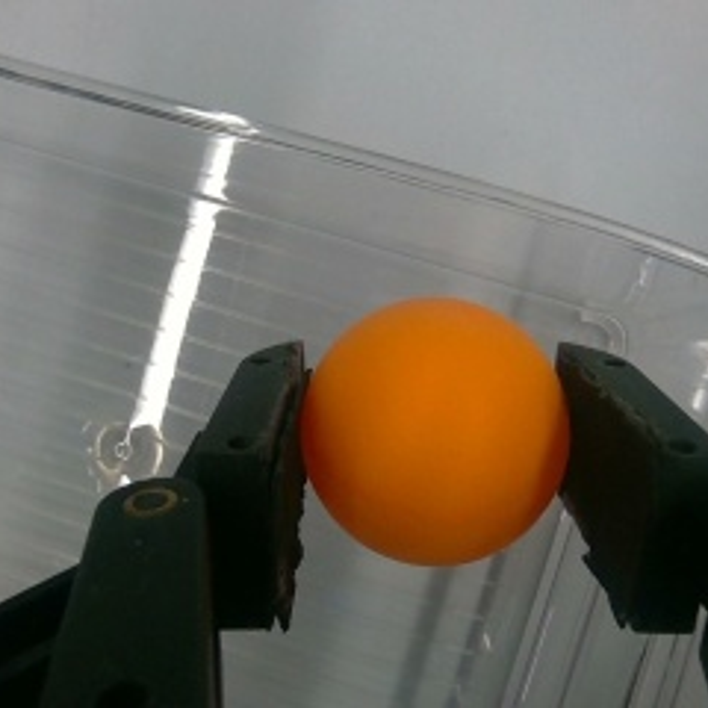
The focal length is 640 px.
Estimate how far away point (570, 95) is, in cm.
18.0
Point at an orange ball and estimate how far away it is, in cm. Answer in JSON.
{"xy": [432, 414], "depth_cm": 7.6}
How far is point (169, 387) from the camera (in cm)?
19.0
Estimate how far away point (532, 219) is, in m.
0.182
